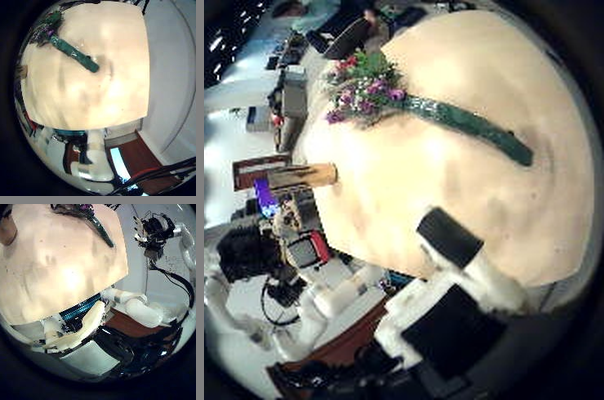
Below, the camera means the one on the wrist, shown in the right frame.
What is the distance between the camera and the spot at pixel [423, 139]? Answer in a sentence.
The spot at pixel [423, 139] appears at a camera distance of 28.5 cm.
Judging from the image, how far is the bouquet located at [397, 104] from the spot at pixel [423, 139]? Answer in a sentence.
The Euclidean distance from the bouquet located at [397, 104] to the spot at pixel [423, 139] measures 9.9 cm.
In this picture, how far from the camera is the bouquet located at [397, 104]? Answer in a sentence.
The bouquet located at [397, 104] is at a depth of 21.9 cm.
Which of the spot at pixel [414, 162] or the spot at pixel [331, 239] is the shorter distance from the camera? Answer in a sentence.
From the camera's viewpoint, the closer of the spot at pixel [414, 162] and the spot at pixel [331, 239] is the spot at pixel [414, 162].
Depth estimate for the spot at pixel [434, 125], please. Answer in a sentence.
The spot at pixel [434, 125] is at a depth of 26.3 cm.
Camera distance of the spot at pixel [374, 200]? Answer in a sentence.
Measured from the camera, the spot at pixel [374, 200] is 41.1 cm away.
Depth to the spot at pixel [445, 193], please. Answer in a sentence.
Seen from the camera, the spot at pixel [445, 193] lies at a depth of 29.1 cm.
